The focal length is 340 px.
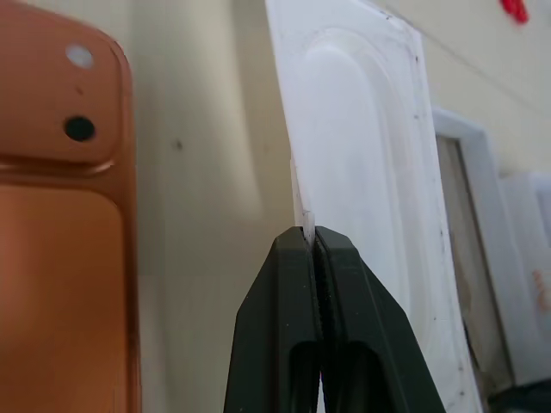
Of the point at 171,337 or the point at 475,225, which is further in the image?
the point at 475,225

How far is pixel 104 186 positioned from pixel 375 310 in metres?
0.067

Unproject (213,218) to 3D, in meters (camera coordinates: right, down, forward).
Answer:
(-0.021, 0.004, 0.113)

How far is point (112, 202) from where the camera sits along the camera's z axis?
80 millimetres

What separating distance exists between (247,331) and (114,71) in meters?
0.074

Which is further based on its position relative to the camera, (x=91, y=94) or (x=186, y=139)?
(x=186, y=139)

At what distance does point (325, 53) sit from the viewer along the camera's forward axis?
0.136 m

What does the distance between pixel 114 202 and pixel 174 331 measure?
0.040 metres

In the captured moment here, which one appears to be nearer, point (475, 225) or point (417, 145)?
point (417, 145)

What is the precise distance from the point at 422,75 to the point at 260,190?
4.63 inches

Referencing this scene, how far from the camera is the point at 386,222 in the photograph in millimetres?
140

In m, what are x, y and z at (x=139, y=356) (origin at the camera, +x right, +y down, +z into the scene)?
(-0.033, 0.036, 0.081)

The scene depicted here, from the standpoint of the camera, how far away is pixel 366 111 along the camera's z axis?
145mm

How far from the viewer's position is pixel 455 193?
0.225 m

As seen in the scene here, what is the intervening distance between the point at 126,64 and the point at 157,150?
26 mm

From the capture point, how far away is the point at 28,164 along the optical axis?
7.3 cm

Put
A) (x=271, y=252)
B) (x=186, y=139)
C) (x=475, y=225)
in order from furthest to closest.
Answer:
(x=475, y=225) → (x=186, y=139) → (x=271, y=252)

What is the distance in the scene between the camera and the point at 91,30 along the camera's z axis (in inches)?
3.41

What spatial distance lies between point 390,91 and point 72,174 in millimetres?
131

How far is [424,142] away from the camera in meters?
0.157

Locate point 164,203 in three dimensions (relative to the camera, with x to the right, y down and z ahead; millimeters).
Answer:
(-34, -1, 104)

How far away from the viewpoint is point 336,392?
2.52 inches

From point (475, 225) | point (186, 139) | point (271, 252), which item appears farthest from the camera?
point (475, 225)
